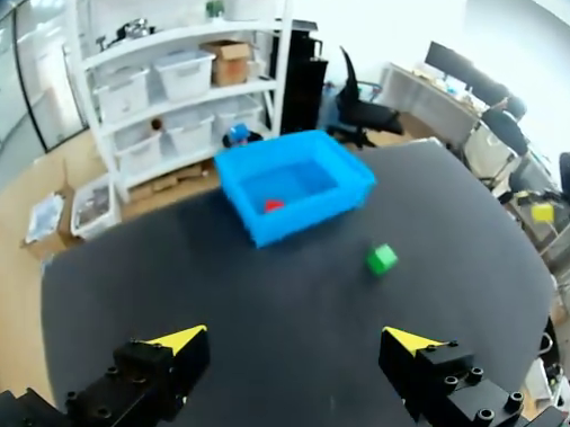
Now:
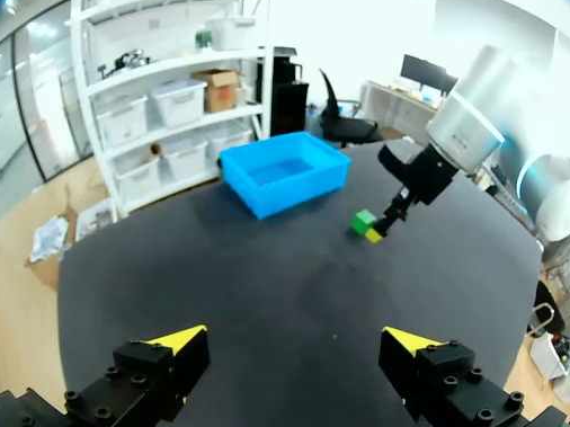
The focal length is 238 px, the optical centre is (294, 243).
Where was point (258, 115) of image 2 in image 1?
[271, 91]
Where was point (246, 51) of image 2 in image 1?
[261, 22]
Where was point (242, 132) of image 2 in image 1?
[253, 108]
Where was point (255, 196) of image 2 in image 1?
[254, 223]
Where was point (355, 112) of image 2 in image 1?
[374, 95]
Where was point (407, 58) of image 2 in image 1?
[433, 45]
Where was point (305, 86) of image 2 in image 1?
[324, 63]
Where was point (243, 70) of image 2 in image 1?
[258, 42]
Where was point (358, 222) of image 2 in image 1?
[375, 261]
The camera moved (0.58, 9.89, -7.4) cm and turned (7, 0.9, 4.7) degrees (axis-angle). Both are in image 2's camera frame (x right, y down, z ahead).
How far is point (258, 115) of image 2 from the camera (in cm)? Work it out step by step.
In image 1: (271, 91)
Lens distortion: too large to triangulate
Depth by eye ≈ 161.6 cm
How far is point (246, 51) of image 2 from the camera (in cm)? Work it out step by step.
In image 1: (261, 22)
Lens distortion: too large to triangulate
Depth by eye ≈ 108.0 cm
